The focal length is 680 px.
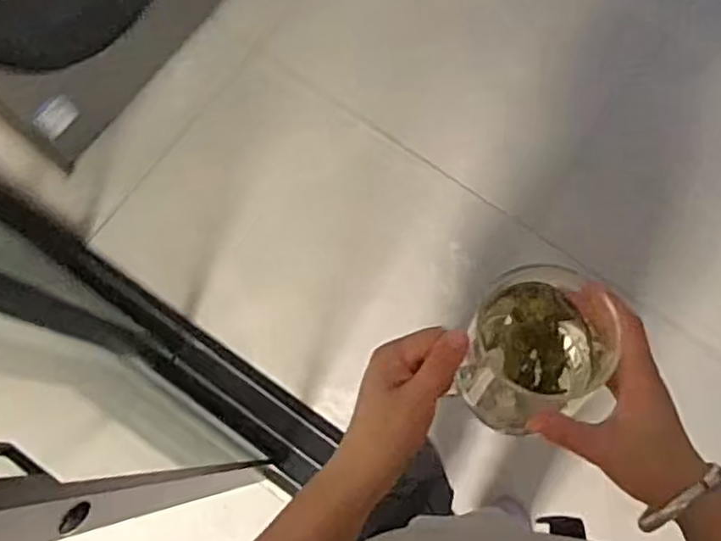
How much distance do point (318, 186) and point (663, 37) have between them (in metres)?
1.00

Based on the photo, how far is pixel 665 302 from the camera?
5.493 ft

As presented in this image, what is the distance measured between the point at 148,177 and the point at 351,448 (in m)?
1.48

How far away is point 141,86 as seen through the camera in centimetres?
171.0

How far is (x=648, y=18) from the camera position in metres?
1.76

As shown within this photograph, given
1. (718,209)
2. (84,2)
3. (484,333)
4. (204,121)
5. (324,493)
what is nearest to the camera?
(324,493)

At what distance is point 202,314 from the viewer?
168.6cm

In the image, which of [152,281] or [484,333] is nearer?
[484,333]

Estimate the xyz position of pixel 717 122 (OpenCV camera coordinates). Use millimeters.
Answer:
(923, -383, 1693)

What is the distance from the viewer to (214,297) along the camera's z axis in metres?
1.70

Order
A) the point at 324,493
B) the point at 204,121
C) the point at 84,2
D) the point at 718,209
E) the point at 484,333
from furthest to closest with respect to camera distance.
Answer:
the point at 204,121 > the point at 718,209 > the point at 84,2 > the point at 484,333 > the point at 324,493

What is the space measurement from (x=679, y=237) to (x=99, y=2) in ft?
4.74

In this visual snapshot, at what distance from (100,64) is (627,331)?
1484 mm

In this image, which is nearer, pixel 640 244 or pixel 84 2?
pixel 84 2

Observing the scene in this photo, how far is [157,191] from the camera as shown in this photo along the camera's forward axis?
1748mm

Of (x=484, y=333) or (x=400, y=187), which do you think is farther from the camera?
(x=400, y=187)

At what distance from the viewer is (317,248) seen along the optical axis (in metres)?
1.66

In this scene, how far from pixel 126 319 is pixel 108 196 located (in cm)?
37.9

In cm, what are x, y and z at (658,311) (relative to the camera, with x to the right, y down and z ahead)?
(75.7, 10.4, 167.0)

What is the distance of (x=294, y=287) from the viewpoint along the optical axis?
65.88 inches

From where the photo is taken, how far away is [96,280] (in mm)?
1564

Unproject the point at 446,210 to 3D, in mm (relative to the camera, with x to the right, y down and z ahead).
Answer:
(209, -146, 1642)

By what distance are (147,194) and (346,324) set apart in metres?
0.61
